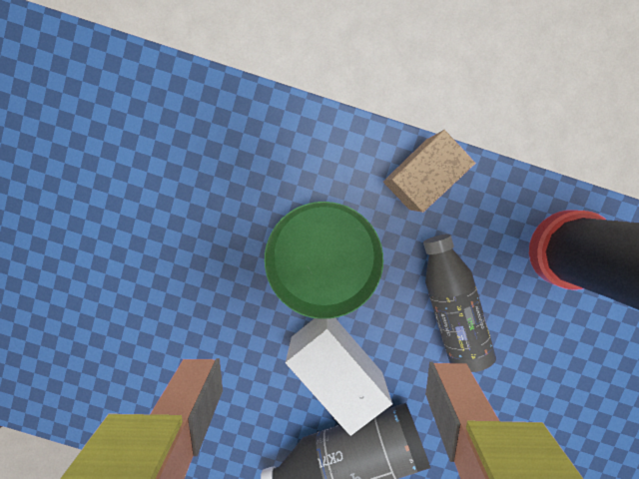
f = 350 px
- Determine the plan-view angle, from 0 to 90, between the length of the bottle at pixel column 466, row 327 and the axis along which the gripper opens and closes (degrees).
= 71
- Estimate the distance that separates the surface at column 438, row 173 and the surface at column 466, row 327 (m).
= 0.166
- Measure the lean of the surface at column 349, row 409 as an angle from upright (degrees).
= 90
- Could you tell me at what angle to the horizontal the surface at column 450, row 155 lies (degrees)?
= 0
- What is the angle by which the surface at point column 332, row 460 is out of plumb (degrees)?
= 50
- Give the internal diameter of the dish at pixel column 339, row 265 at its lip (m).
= 0.127
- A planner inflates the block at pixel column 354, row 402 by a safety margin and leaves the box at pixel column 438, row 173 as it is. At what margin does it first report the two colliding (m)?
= 0.152
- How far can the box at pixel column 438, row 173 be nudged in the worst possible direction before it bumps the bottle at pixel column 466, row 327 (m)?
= 0.037
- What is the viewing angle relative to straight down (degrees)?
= 7
